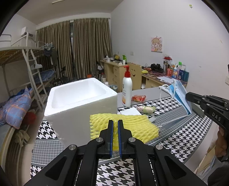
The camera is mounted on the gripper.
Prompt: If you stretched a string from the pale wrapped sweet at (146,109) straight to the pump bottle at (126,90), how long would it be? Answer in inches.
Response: 4.8 inches

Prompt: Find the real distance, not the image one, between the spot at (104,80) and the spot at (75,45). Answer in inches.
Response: 78.3 inches

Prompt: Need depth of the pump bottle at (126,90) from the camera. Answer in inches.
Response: 15.5 inches

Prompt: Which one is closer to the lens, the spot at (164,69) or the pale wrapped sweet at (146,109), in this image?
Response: the pale wrapped sweet at (146,109)

